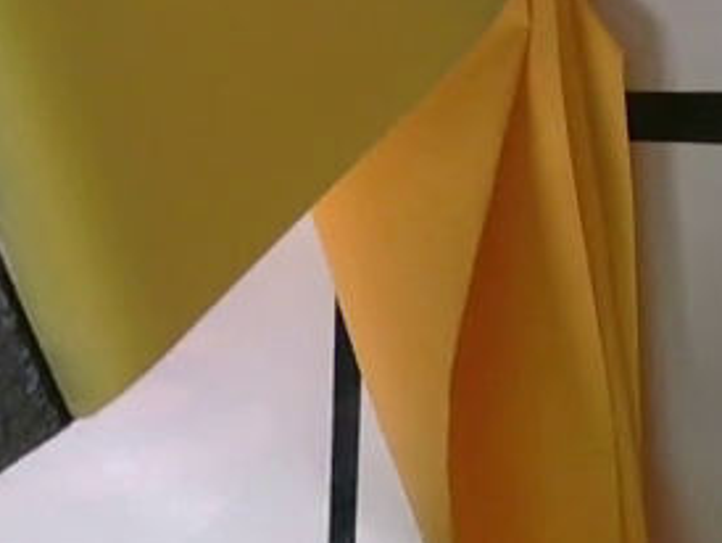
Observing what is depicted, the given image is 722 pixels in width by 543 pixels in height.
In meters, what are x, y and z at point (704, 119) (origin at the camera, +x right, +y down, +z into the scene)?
(0.027, -0.012, 0.087)

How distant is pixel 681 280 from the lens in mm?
90

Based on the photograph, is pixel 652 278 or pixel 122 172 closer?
pixel 122 172

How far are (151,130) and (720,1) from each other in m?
0.052

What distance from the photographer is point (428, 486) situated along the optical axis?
100 mm

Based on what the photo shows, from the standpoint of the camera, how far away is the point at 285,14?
6.2cm

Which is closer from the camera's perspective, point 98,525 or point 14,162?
point 14,162

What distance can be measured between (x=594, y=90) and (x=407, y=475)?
39 mm

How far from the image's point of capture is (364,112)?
6.9 centimetres

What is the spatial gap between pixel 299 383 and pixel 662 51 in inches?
2.08

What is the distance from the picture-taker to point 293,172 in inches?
2.50

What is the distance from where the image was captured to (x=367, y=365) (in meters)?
0.103

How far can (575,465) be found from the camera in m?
0.092

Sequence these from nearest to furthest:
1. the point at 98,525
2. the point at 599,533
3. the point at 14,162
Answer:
the point at 14,162, the point at 599,533, the point at 98,525

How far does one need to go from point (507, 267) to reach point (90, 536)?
0.088 m

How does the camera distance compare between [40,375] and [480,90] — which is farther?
[480,90]

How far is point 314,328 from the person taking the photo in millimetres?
116

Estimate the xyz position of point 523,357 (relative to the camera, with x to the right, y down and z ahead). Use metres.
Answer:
(0.014, 0.008, 0.094)

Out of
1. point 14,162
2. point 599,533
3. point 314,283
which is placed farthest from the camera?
point 314,283

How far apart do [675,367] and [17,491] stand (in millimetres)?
113

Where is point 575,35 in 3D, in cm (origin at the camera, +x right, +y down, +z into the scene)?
(1.7, -1.9, 9.0)

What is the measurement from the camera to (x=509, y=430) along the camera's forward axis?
95 mm
